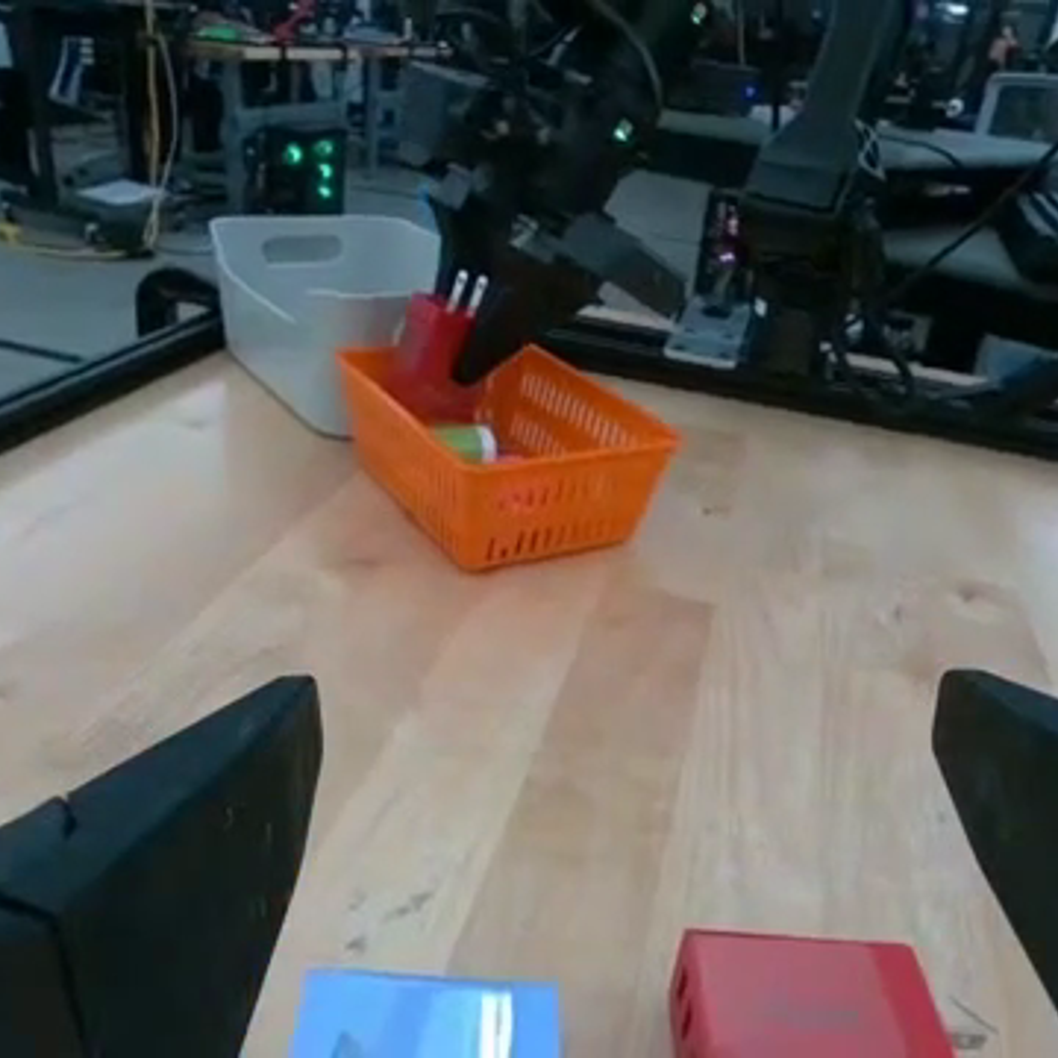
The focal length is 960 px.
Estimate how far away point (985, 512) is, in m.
0.53
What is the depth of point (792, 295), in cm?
64.2
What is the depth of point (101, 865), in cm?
6.4
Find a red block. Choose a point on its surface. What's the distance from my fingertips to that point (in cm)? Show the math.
Where the fingertips would meet: at (625, 705), depth ~ 11.0 cm
Red block: at (780, 997), depth ~ 20.9 cm
Forward = object depth - fingertip depth = 20.9 - 11.0 = 9.9 cm
Right of the fingertips ~ 4.4 cm
Down from the fingertips ~ 8.2 cm
Distance = sqrt(forward**2 + right**2 + down**2) = sqrt(9.9**2 + 4.4**2 + 8.2**2) = 13.6 cm
